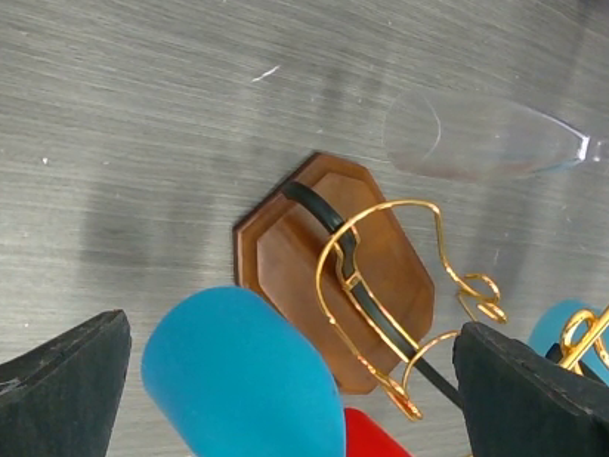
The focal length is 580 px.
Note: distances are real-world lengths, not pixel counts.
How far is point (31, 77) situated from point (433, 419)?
1.605 ft

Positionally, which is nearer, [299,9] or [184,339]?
[184,339]

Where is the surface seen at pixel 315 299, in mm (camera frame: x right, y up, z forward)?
(9, -57, 462)

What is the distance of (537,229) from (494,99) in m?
0.16

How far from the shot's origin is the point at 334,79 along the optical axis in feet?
1.45

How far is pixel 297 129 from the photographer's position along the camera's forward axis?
43.6 cm

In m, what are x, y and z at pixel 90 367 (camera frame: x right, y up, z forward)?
(-0.045, -0.029, 0.119)

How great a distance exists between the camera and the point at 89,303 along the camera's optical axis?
1.273 feet

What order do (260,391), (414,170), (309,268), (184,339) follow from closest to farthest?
(260,391) → (184,339) → (309,268) → (414,170)

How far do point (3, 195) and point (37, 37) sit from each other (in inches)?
3.74

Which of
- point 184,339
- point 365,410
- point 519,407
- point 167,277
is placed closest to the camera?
point 519,407

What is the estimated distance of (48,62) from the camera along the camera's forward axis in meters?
0.34

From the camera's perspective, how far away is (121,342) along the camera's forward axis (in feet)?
0.47

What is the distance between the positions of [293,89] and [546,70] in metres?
0.27

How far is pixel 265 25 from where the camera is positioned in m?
0.40

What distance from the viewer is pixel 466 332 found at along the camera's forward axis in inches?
5.56

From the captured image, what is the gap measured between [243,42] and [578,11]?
350 mm

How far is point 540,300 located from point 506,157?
18.7 centimetres

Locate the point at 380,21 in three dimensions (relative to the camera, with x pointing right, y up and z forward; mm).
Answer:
(58, 157, 449)

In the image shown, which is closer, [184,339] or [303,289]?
[184,339]

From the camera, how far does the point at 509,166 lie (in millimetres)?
556

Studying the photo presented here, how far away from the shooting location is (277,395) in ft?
0.81

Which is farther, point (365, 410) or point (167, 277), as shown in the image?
point (365, 410)
